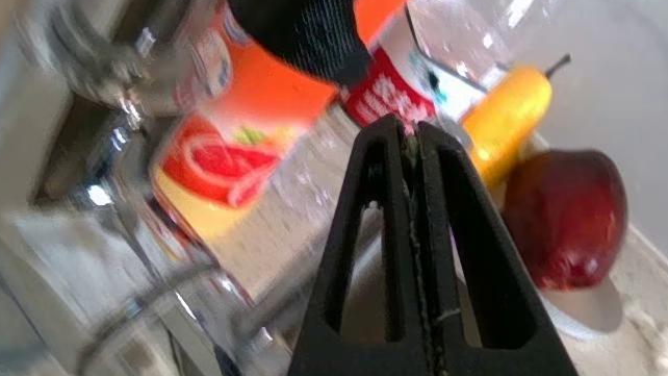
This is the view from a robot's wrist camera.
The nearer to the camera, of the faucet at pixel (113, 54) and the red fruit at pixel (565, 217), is the faucet.
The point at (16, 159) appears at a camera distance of 16 centimeters.
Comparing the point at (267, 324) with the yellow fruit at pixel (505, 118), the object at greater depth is the yellow fruit at pixel (505, 118).
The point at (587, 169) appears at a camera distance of 40 centimeters.
